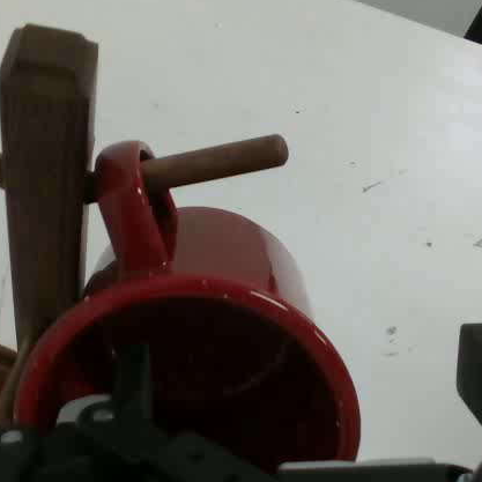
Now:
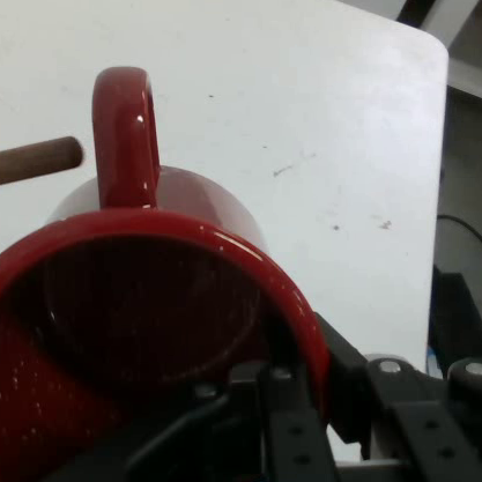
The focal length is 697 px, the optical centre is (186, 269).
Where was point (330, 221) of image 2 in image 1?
[422, 237]
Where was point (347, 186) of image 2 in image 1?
[437, 203]
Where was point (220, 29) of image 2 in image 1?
[303, 44]
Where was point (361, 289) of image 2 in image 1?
[456, 309]
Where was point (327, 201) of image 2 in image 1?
[418, 218]
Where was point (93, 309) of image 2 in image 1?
hidden
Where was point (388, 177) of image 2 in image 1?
[479, 195]
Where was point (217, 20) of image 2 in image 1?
[301, 35]
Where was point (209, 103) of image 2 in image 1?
[296, 117]
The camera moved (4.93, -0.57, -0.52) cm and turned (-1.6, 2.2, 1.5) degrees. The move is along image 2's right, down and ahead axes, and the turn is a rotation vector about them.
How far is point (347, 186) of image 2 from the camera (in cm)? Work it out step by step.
Match in image 1: (437, 203)
Lens distortion: small
Corrected for the turn = (437, 203) rotated by (1.6, -2.2, -1.5) degrees = (406, 178)
Shift in x = 406 - 347 = 59 px
Pixels from centre = 406 - 186 = 220 px
Depth = (focal length · move right - pixels from centre · move ahead) / shift = (697 · 4.93 - 220 · (-0.52)) / 59 = (3436.21 - (-114.4)) / 59 = 3550.61 / 59 = 60.2 cm
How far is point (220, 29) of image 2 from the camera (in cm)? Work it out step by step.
Match in image 1: (303, 44)
Lens distortion: small
Corrected for the turn = (303, 44) rotated by (1.6, -2.2, -1.5) degrees = (270, 21)
Shift in x = 270 - 220 = 50 px
Pixels from centre = 270 - 186 = 84 px
Depth = (focal length · move right - pixels from centre · move ahead) / shift = (697 · 4.93 - 84 · (-0.52)) / 50 = (3436.21 - (-43.68)) / 50 = 3479.89 / 50 = 69.6 cm
